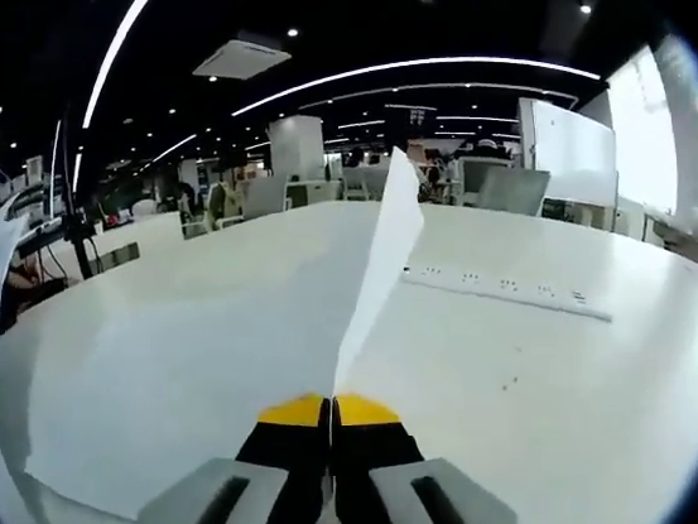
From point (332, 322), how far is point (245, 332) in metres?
0.068

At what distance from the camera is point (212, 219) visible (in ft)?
7.175

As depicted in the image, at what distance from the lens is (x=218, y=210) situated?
88.60 inches

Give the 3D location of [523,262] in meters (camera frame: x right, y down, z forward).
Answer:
(0.231, -0.004, 0.299)

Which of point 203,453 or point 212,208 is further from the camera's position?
point 212,208

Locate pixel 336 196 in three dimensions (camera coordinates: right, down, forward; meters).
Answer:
(-0.158, -0.865, 3.432)

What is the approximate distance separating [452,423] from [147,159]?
6.309 meters

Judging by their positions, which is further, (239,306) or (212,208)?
(212,208)

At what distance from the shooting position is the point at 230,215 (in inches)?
92.82

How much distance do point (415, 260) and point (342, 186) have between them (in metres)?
3.379

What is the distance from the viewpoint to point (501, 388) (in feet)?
0.392

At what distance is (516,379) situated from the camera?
0.404 ft

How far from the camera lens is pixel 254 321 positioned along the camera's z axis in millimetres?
204

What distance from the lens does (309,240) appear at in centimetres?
44.0

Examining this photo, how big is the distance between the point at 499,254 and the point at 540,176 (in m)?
0.668

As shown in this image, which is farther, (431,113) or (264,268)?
(431,113)

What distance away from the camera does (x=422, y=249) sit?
361mm

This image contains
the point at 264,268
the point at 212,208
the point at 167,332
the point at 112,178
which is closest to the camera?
the point at 167,332

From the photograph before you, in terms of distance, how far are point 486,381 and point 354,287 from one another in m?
0.157

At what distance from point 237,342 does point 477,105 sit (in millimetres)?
6562

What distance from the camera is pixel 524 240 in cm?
39.7

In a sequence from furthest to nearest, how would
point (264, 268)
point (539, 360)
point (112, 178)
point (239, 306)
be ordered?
point (112, 178) → point (264, 268) → point (239, 306) → point (539, 360)

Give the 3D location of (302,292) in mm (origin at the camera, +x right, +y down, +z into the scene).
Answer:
(-45, 29, 253)
